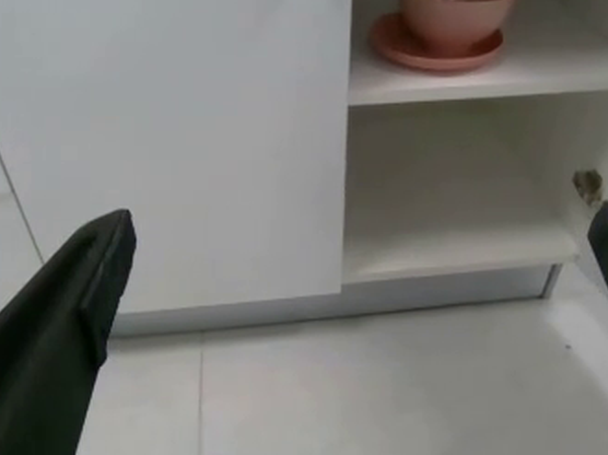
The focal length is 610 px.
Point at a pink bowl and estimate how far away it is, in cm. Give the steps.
Position in the image: (456, 19)
Endpoints: (402, 11), (509, 11)
Apparent span = 509 - 402 = 107 px
Real span ~ 12.5 cm
Depth = focal length * real span / apparent span = 610 * 12.5 / 107 = 71.3 cm
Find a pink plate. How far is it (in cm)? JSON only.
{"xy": [397, 45], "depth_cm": 73.8}
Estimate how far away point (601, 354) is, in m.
0.897
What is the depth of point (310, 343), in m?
0.901
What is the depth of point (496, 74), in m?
0.716
